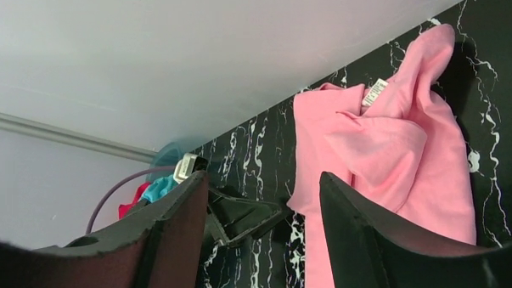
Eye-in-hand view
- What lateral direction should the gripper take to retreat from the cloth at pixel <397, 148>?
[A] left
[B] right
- A
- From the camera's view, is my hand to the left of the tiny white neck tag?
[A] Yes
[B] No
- A
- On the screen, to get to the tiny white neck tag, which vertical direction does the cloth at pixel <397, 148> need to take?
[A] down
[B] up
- B
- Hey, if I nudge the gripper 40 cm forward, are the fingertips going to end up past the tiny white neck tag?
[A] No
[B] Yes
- B
